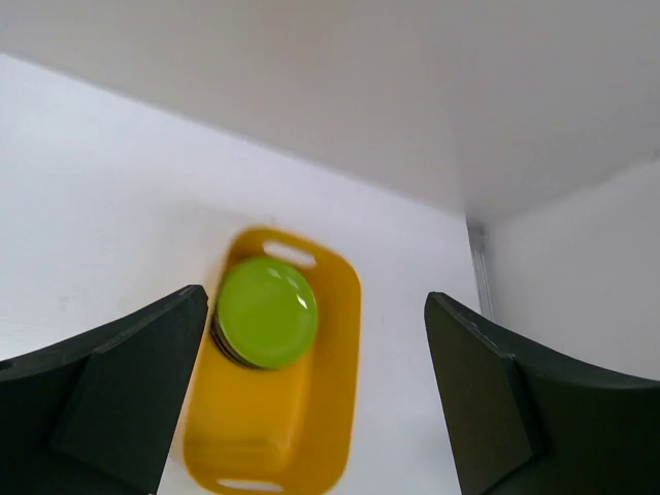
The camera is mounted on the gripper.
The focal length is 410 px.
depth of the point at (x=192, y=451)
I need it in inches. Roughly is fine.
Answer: approx. 19 in
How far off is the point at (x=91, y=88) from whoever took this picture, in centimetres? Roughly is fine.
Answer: approx. 58 cm
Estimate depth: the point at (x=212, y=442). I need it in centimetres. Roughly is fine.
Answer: approx. 51 cm
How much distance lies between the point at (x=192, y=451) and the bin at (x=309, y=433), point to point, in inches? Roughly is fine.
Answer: approx. 6 in
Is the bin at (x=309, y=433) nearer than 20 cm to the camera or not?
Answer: no
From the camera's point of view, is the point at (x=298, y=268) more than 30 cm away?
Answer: yes
